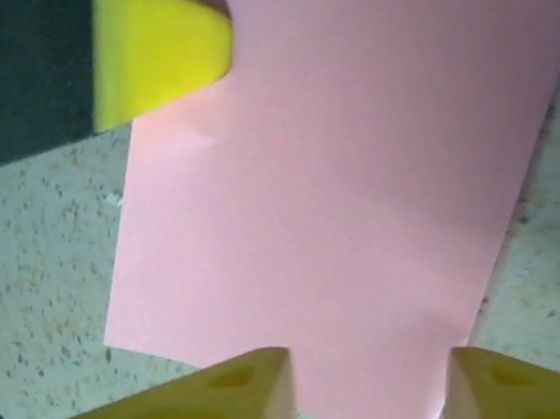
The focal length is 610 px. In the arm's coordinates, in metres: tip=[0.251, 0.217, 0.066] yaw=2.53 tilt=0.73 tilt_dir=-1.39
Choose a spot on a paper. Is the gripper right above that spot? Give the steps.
Paper: pixel (373, 54)
Going straight down, the gripper lands at: (507, 303)
Offset right in the picture ≈ -0.032 m
Offset up in the picture ≈ 0.062 m
Picture right, in the arm's axes = (cos(yaw), sin(yaw)) = (cos(2.53), sin(2.53)) = (-0.819, 0.574)
Picture up, in the arm's axes = (-sin(yaw), cos(yaw)) = (-0.574, -0.819)
Move = offset right × picture right + offset up × picture up = -0.032 × (-0.819, 0.574) + 0.062 × (-0.574, -0.819) = (-0.009, -0.069) m
Goal = tip + move = (0.251, 0.217) + (-0.009, -0.069) = (0.242, 0.148) m
Length of the move = √((-0.009)² + (-0.069)²) = 0.070 m
Lined up (within 0.02 m)? 0.070 ≥ 0.02, so no
